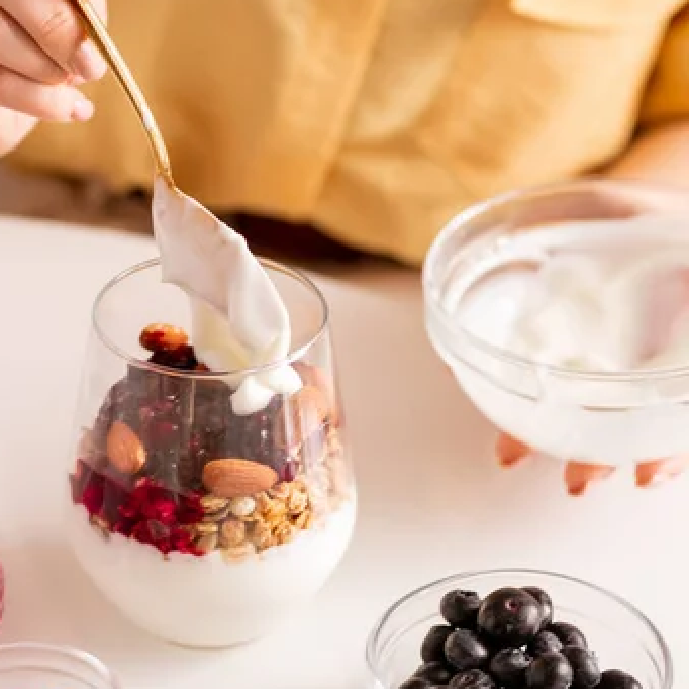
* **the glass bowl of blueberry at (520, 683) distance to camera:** 74.7 centimetres
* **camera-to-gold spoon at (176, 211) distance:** 79.9 centimetres
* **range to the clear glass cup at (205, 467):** 75.6 centimetres
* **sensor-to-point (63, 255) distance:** 102.9 centimetres
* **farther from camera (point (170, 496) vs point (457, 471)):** point (457, 471)
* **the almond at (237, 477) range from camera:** 75.8 centimetres
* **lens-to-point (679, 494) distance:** 89.4 centimetres
